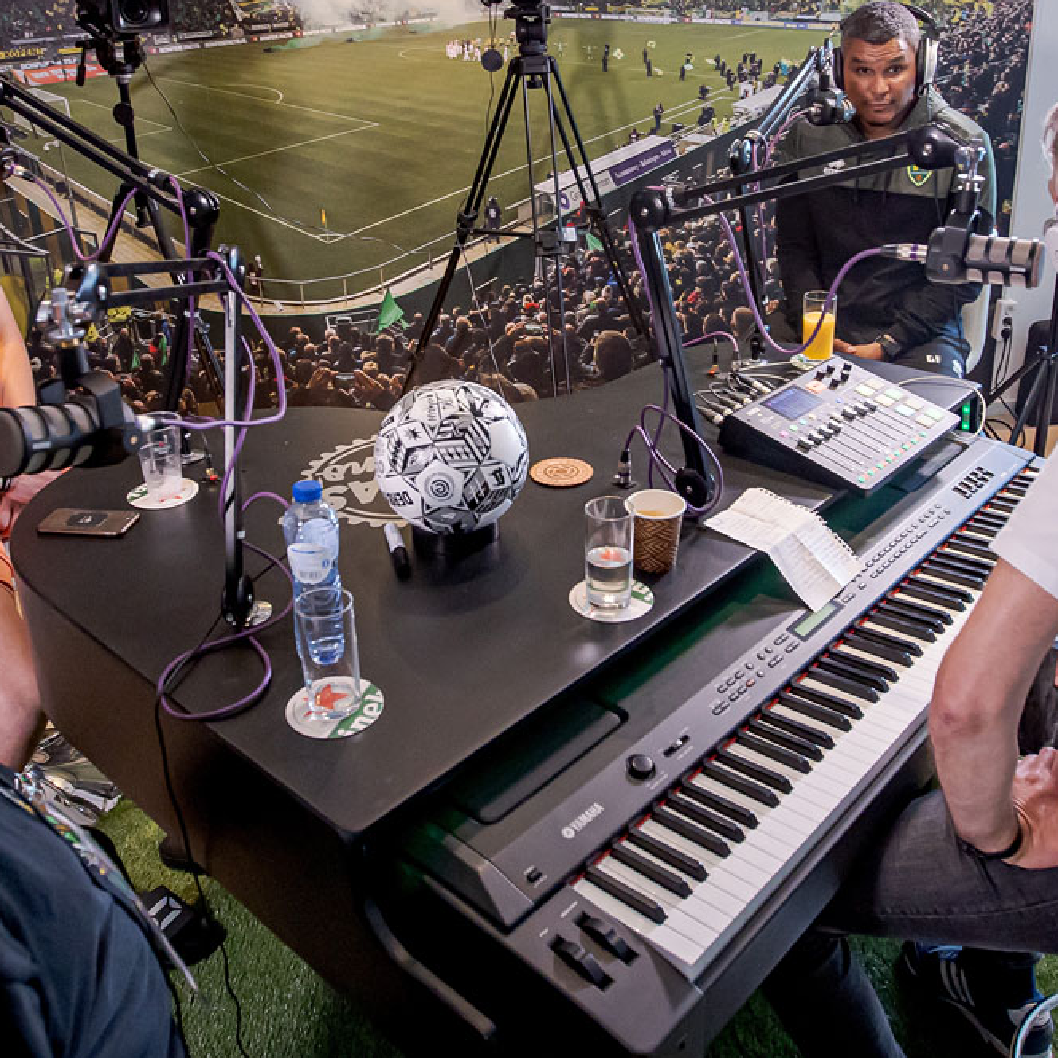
Of the yamaha keyboard and the black microphone stand seen at x=735, y=201, the lower depth value goes to the yamaha keyboard.
From where the picture was taken, the condenser microphone seen at x=61, y=431 is about one hundred ten centimetres away.
